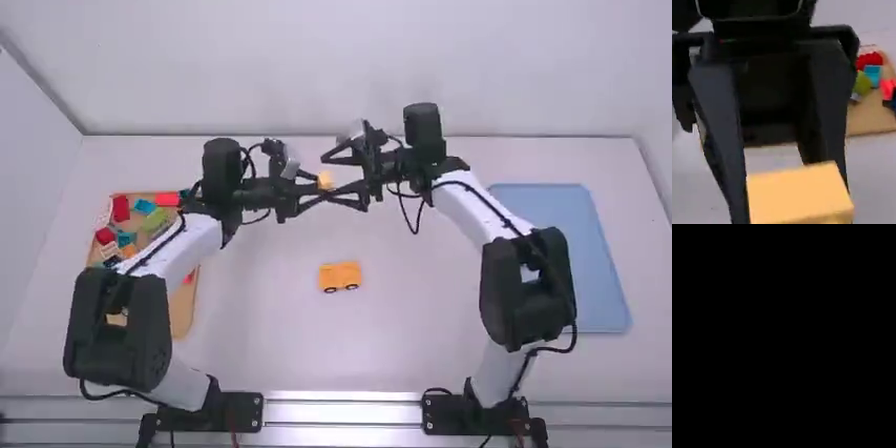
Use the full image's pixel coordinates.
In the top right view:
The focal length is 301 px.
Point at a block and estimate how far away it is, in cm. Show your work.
Pixel: (800, 202)
Edge pixels: (750, 216), (853, 207)
Size in the image = √((853 - 750)² + (216 - 207)²) = 103 px
Actual size ≈ 3.1 cm
Distance = focal length × actual size / size in the image = 301 × 3.1 / 103 = 9.1 cm
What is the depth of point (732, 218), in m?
0.104
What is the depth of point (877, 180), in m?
0.416
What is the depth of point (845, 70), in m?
0.139
